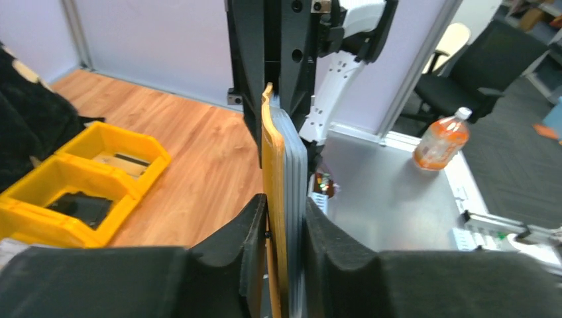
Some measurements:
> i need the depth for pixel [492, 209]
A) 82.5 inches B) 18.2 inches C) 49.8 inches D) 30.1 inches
A
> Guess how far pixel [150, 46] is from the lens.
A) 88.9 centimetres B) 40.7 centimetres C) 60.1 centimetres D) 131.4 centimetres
A
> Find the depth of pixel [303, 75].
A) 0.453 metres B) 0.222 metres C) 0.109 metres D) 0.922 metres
B
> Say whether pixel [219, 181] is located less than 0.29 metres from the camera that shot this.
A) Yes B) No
B
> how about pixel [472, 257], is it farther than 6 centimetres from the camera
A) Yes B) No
B
